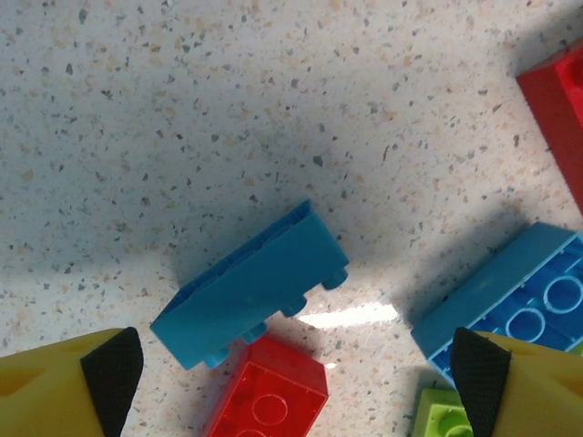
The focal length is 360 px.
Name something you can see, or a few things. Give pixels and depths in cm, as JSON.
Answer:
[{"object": "blue brick", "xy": [250, 287], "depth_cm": 11.1}, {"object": "red brick", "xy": [272, 401], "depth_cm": 12.7}]

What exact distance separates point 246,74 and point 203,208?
2.01 inches

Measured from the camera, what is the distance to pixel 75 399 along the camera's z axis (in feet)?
0.221

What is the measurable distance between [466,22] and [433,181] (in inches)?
2.20

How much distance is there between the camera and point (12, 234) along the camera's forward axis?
137 millimetres

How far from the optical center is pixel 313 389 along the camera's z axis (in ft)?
0.400

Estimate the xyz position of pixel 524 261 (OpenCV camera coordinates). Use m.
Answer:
(0.079, 0.015, 0.119)

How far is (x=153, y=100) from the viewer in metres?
0.127

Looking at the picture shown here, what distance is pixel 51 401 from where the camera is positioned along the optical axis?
0.201 feet

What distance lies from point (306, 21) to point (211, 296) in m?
0.098

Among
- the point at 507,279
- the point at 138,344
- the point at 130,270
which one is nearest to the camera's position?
the point at 138,344

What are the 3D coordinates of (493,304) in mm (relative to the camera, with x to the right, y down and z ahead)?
(67, 29, 116)

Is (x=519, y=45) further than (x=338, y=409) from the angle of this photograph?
No

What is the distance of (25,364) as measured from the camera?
71mm

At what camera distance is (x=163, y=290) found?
14.1 cm

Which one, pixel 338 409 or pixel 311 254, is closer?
pixel 311 254

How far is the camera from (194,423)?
0.151m

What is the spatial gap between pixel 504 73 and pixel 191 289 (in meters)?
0.136
